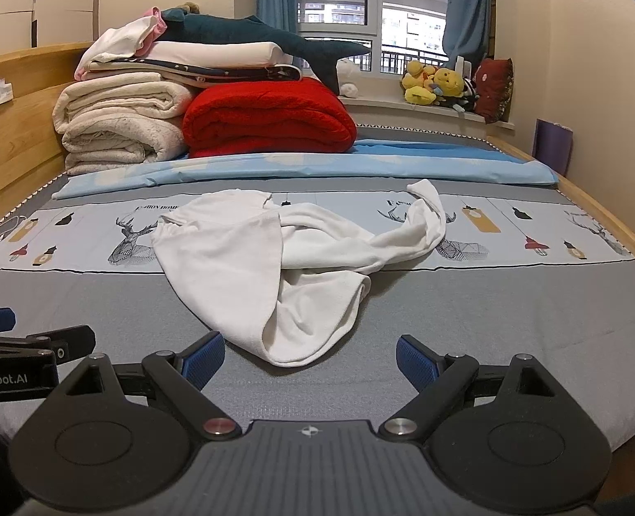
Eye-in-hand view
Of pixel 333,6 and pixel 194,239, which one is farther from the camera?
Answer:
Pixel 333,6, by depth.
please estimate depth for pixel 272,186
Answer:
Roughly 76.8 cm from the viewpoint.
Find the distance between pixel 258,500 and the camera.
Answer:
I'd say 3.7 cm.
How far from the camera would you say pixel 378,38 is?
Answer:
About 182.5 cm.
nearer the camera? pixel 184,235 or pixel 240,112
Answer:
It looks like pixel 184,235 is nearer.
